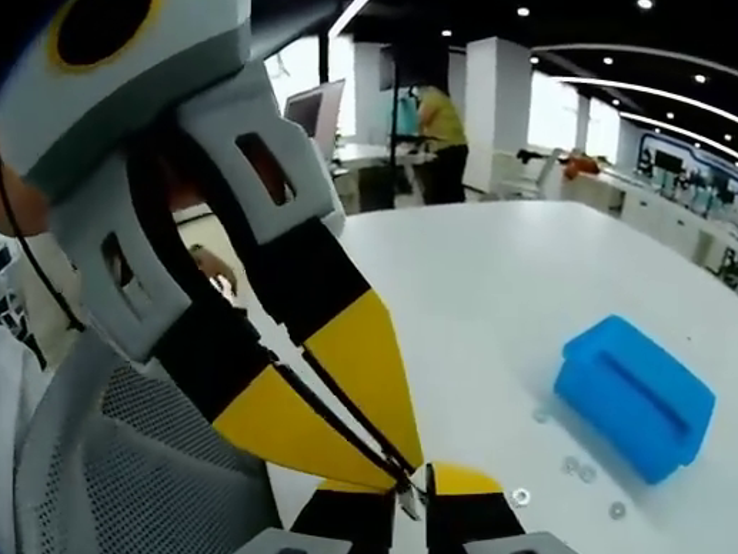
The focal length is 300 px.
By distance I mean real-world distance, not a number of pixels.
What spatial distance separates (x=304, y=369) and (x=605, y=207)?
3.823m

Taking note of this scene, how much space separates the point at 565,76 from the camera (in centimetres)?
356.7

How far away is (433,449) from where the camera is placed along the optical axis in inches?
8.22

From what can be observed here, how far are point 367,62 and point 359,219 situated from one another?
4.522 meters

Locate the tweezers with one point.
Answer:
(411, 499)

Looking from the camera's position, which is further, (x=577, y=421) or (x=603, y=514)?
(x=577, y=421)

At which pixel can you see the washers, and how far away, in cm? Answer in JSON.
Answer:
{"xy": [571, 469], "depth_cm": 16.7}

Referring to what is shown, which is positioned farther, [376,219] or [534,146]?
[534,146]

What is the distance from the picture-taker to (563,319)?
0.343m

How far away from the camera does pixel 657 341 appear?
0.911 ft

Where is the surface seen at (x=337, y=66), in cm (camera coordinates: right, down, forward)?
(-58.2, -321.0, 378.9)

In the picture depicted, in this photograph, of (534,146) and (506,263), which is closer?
(506,263)

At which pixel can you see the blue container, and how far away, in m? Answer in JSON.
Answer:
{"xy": [635, 394], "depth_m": 0.211}

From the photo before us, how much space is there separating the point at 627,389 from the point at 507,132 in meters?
4.328

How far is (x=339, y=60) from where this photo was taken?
12.304 ft

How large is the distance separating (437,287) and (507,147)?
4.206 metres

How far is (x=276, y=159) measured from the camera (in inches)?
2.68

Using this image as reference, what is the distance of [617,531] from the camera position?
104 mm

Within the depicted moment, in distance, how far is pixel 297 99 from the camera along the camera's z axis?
0.823 meters

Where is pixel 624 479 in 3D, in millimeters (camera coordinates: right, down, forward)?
(211, 164, 141)
